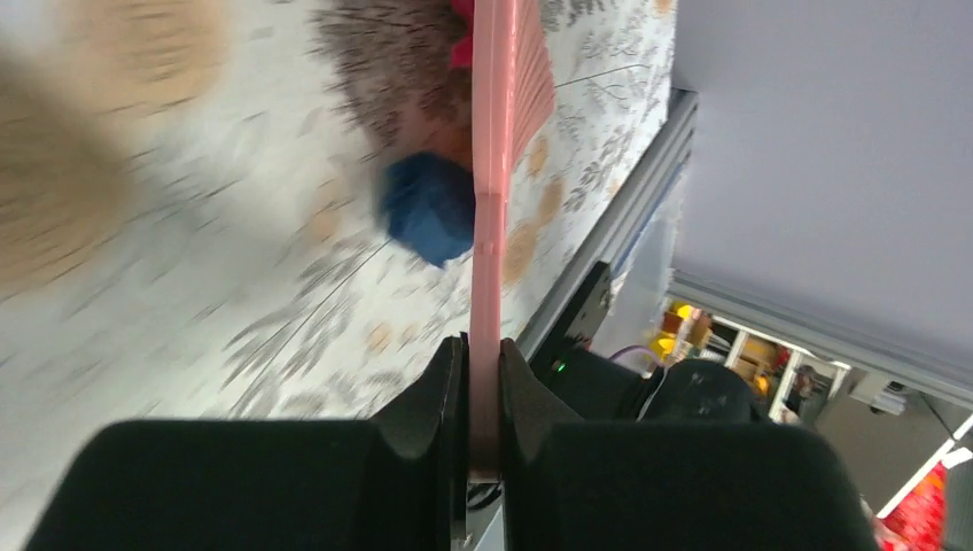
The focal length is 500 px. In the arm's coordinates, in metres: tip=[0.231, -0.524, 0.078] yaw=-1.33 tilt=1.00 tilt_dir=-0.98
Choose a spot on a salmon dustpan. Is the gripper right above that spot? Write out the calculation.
Salmon dustpan: at (512, 60)
Going straight down, the gripper lands at: (345, 281)
Gap right in the picture: about 0.026 m
Gap up in the picture: about 0.075 m
Picture right, in the arm's axes = (cos(yaw), sin(yaw)) = (cos(-1.33), sin(-1.33)) = (0.238, -0.971)
Picture up, in the arm's axes = (-sin(yaw), cos(yaw)) = (0.971, 0.238)
Move = gap right * picture right + gap up * picture up = 0.026 * (0.238, -0.971) + 0.075 * (0.971, 0.238) = (0.079, -0.007) m
Goal = tip + move = (0.231, -0.524) + (0.079, -0.007) = (0.310, -0.531) m
Length of the move = sqrt(0.079^2 + (-0.007)^2) = 0.079 m
Lined up (within 0.02 m)? 0.079 >= 0.02, so no
